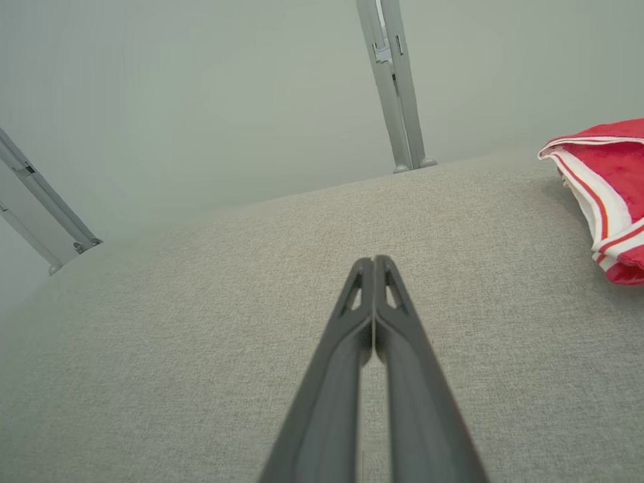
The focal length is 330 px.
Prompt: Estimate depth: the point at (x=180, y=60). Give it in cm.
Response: 73.1

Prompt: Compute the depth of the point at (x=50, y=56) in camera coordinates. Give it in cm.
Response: 77.2

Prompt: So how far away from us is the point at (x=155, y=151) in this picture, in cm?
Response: 88.3

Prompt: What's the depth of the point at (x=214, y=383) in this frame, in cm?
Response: 26.8

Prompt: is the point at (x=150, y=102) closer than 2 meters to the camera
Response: yep

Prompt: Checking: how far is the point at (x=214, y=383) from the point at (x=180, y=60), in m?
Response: 0.716

